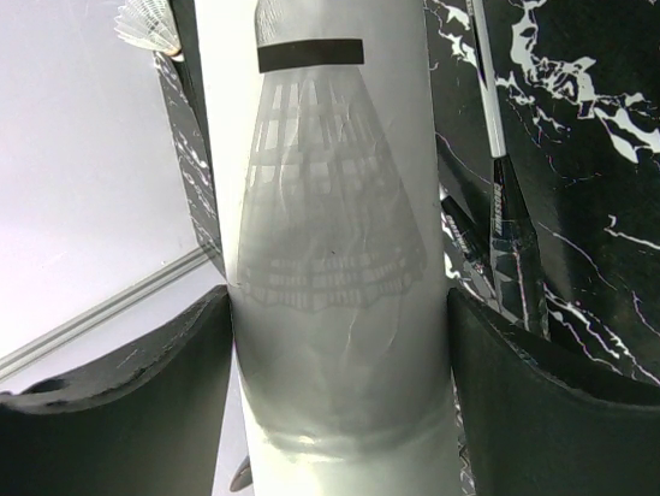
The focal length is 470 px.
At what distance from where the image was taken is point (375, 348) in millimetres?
118

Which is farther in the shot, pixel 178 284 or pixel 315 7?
pixel 178 284

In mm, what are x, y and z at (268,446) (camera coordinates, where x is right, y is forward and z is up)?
(-17, 132, -55)

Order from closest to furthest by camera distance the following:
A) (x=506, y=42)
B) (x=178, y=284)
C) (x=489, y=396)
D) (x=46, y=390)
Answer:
(x=46, y=390) < (x=489, y=396) < (x=506, y=42) < (x=178, y=284)

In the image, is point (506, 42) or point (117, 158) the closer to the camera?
point (506, 42)

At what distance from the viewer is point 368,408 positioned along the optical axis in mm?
121

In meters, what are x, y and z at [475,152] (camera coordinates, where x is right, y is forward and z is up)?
(0.088, 0.280, 0.058)

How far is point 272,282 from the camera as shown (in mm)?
119

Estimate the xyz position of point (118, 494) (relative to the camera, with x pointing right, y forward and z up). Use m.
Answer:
(-0.032, 0.072, -0.037)

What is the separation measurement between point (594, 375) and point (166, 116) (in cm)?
79.9

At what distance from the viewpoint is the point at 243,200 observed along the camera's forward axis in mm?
120

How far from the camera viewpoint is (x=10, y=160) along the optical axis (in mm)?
649

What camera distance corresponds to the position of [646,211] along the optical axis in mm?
212

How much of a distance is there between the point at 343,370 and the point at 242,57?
0.081 m

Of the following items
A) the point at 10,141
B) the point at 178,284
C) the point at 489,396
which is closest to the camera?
the point at 489,396

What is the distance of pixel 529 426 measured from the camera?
8.0 centimetres

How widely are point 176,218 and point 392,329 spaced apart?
937 mm

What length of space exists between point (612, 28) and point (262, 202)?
6.61 inches

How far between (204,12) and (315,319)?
8.2 centimetres

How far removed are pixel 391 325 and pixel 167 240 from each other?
38.46 inches

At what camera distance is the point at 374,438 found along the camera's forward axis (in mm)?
122

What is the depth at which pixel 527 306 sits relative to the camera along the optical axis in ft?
0.826

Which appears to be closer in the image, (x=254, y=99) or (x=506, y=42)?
(x=254, y=99)
